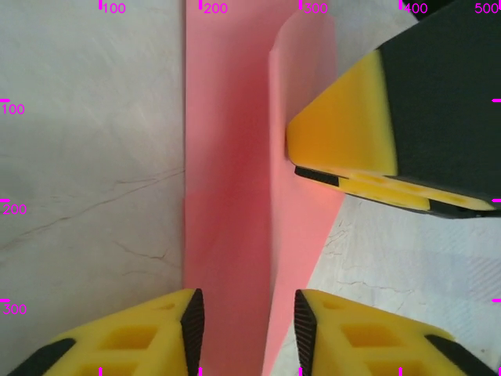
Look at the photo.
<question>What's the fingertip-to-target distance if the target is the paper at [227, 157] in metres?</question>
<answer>Right now, the paper at [227, 157] is 0.05 m from the gripper tips.</answer>
